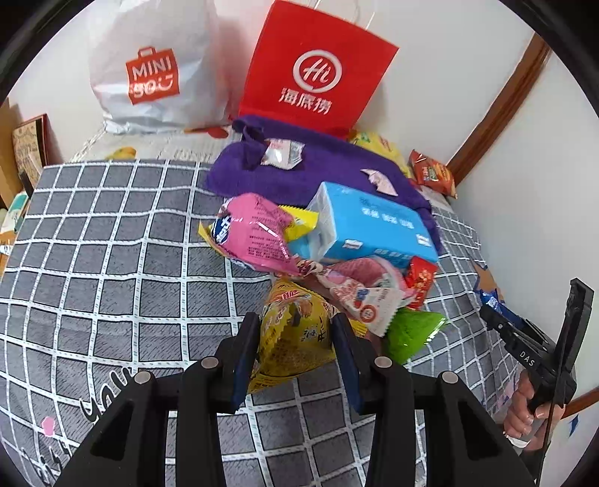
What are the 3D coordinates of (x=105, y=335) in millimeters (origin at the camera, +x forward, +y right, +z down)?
(132, -155, 61)

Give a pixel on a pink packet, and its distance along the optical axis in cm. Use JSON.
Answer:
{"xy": [258, 234], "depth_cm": 17.6}

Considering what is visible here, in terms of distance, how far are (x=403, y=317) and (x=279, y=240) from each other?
13.5cm

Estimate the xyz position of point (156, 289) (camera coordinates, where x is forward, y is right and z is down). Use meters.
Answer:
(0.173, -0.121, 0.025)

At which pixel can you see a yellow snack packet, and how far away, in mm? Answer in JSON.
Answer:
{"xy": [296, 337], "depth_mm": 93}

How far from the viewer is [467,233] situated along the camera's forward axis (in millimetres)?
489

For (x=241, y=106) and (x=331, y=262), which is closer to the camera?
(x=331, y=262)

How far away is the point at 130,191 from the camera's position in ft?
0.700

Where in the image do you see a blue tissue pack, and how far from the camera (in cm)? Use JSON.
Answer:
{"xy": [369, 225], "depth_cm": 22.8}

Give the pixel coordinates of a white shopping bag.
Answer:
(154,71)

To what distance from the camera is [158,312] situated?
0.164 m

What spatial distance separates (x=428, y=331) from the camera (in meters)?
0.172

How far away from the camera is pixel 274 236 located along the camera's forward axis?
0.576ft

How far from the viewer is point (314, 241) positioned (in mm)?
248

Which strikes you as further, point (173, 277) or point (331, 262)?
point (331, 262)

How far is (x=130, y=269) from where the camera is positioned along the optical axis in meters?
0.171

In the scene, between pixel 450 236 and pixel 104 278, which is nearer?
pixel 104 278

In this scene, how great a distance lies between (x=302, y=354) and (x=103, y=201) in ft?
0.884

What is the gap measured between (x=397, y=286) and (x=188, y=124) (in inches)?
15.85

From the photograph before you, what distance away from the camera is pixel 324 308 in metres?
0.112

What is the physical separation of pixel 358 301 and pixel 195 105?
0.377 metres
